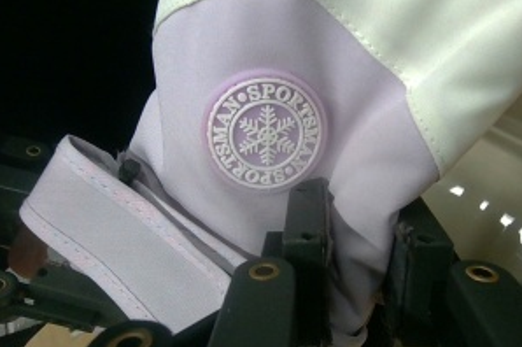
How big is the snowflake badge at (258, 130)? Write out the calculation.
Real size ≈ 2.6 cm
Endpoints: (207, 130), (323, 130)
Apparent size = 323 − 207 = 116 px
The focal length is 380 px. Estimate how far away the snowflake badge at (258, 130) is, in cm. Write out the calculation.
Depth = focal length × real size / apparent size = 380 × 2.6 / 116 = 8.5 cm
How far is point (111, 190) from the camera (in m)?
0.095
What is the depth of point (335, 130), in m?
0.084
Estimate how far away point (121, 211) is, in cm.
9.4
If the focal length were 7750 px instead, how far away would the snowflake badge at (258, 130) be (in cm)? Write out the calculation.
Depth = focal length × real size / apparent size = 7750 × 2.6 / 116 = 173.7 cm
